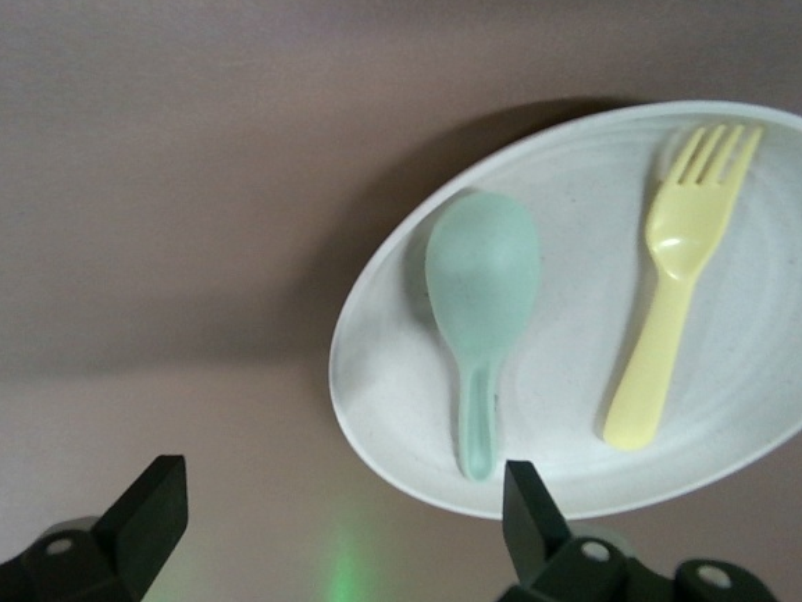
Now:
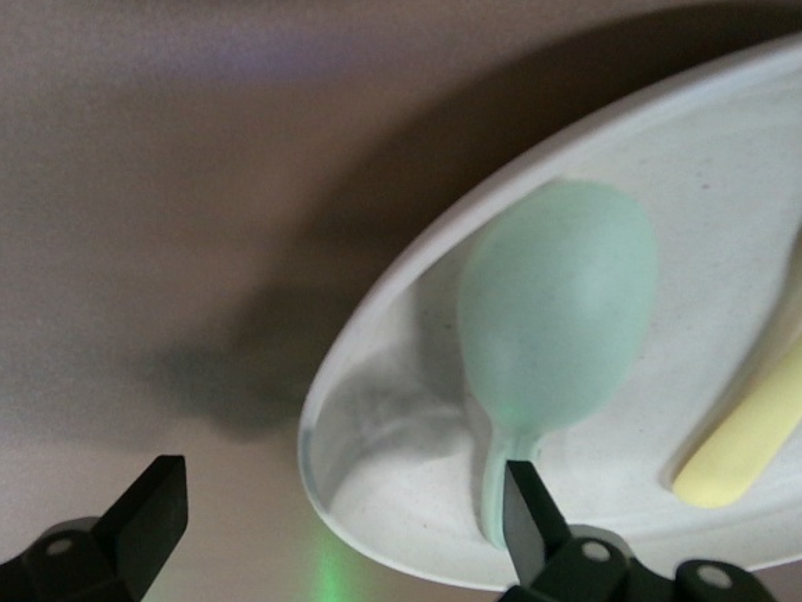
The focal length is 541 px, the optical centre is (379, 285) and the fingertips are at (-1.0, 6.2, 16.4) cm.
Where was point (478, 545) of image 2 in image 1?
[458, 478]
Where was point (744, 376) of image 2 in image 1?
[631, 334]
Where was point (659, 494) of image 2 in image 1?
[594, 442]
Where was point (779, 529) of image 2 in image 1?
[683, 466]
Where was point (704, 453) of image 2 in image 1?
[618, 400]
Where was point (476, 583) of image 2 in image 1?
[457, 506]
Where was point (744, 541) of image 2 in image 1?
[659, 477]
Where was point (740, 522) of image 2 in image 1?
[655, 463]
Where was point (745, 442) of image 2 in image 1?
[642, 386]
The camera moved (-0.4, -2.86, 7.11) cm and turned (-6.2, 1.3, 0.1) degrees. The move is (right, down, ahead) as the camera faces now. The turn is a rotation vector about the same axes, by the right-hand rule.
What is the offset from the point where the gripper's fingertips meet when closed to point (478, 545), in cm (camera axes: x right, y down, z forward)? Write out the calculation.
Same point in image 1: (458, 478)
Lens distortion: small
Corrected for the turn = (458, 478) rotated by (6.2, -1.3, -0.1) degrees = (443, 414)
Disparity in y = 414 − 545 = -131 px
Pixels from centre = 414 − 285 = 129 px
Depth = (focal length × move down − pixels from centre × move ahead) / disparity = (541 × (-2.86) − 129 × 7.11) / (-131) = (-1547.26 − 917.19) / (-131) = -2464.45 / (-131) = 18.8 cm
Right of the camera = (x − centre x) × depth / focal length = (478 − 379) × 18.8 / 541 = 3.4 cm
Down from the camera = (y − centre y) × depth / focal length = (545 − 285) × 18.8 / 541 = 9.0 cm
Offset = (right, down, depth) − fingertips = (3.4, 9.0, 18.8) − (-1.0, 6.2, 16.4) = (4.4, 2.8, 2.4) cm
Would the fingertips close on that exact spot? no
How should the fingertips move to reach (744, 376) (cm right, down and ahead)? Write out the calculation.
Same point in image 1: (631, 334)
Lens distortion: small
Corrected for the turn = (631, 334) rotated by (6.2, -1.3, -0.1) degrees = (615, 275)
Disparity in x = 615 − 744 = -129 px
Pixels from centre = 615 − 379 = 236 px
Depth = (focal length × move right − pixels from centre × move ahead) / disparity = (541 × (-0.4) − 236 × 7.11) / (-129) = (-216.4 − 1677.96) / (-129) = -1894.36 / (-129) = 14.7 cm
Right of the camera = (x − centre x) × depth / focal length = (744 − 379) × 14.7 / 541 = 9.9 cm
Down from the camera = (y − centre y) × depth / focal length = (376 − 285) × 14.7 / 541 = 2.5 cm
Offset = (right, down, depth) − fingertips = (9.9, 2.5, 14.7) − (-1.0, 6.2, 16.4) = (10.9, -3.7, -1.7) cm
Would the fingertips close on that exact spot? no
